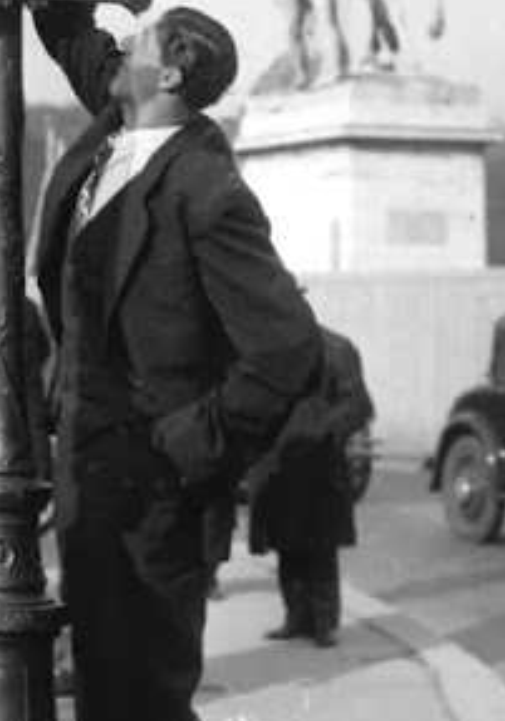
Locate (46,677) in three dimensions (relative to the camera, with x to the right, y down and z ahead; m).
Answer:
(-0.45, 0.70, 5.34)

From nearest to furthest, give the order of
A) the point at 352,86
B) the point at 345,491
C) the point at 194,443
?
the point at 194,443, the point at 345,491, the point at 352,86

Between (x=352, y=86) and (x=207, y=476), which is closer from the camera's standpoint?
(x=207, y=476)

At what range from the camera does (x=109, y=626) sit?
495 centimetres

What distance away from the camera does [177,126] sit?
5108 mm

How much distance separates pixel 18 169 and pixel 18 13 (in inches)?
13.8

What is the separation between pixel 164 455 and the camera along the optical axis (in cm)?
495

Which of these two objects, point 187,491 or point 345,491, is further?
point 345,491

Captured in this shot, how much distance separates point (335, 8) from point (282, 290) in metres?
27.2

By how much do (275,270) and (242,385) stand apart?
263mm

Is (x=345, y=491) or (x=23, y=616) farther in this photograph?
(x=345, y=491)

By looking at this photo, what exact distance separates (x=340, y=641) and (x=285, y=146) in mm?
19682

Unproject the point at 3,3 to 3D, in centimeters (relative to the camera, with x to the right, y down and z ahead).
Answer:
(-55, -79, 534)

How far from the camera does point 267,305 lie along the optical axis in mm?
4831

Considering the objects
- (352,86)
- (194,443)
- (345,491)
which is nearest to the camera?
(194,443)

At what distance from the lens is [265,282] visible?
4861 mm

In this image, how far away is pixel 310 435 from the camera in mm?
11323

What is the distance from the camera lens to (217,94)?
5.17 meters

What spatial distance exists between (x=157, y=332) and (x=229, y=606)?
775cm

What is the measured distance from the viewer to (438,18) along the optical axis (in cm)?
3121

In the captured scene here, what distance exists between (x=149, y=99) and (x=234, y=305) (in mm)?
526

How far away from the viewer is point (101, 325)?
5049 mm

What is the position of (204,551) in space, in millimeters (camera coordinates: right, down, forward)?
(-99, 394, 5017)
